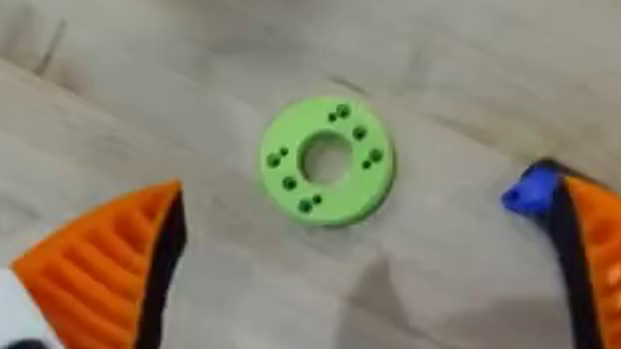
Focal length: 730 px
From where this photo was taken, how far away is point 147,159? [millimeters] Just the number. 527
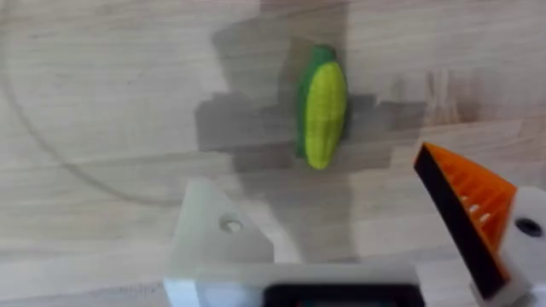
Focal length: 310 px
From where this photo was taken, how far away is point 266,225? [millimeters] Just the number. 273
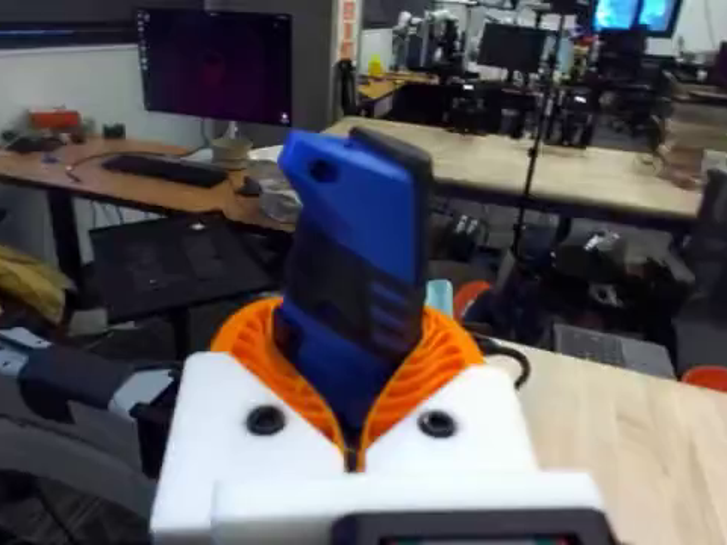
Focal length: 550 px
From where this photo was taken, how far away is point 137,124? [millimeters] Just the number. 2249
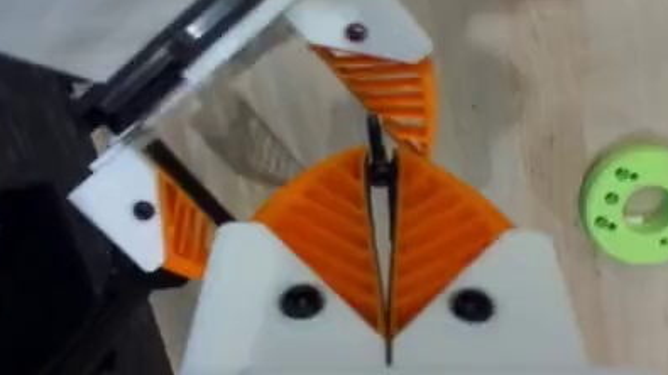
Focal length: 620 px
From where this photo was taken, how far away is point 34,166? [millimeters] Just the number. 1403
